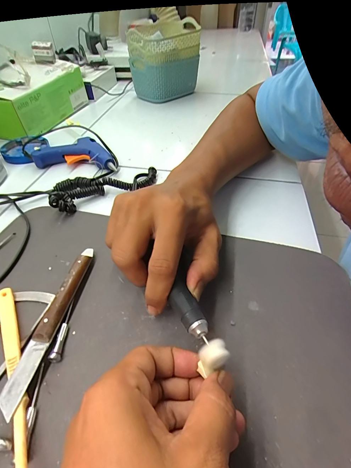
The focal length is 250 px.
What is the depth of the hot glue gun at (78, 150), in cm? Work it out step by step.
Endpoints: (30, 155), (114, 158)
Physical span ≈ 13.9 cm
Apparent span = √((114 - 30)² + (158 - 155)²) = 84 px
Depth = focal length × physical span / apparent span = 250 × 13.9 / 84 = 41.4 cm
